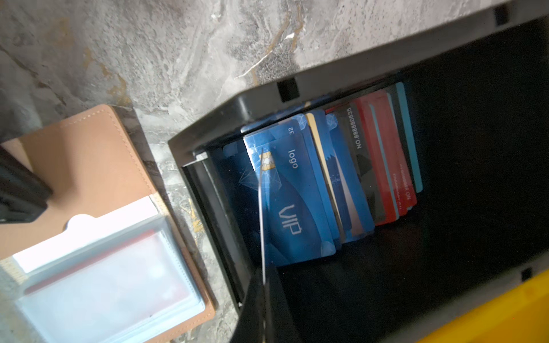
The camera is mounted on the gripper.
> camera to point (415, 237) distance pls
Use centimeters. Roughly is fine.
About 13 cm.
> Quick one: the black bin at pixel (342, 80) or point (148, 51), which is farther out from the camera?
Point (148, 51).
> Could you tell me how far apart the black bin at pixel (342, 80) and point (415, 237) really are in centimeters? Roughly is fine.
About 12 cm.
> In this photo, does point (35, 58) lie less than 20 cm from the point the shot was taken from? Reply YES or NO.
YES.
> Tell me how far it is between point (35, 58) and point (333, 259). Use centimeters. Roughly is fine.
About 23 cm.
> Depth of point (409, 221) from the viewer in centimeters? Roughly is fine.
About 14 cm.
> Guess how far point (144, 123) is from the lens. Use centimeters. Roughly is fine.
About 13 cm.
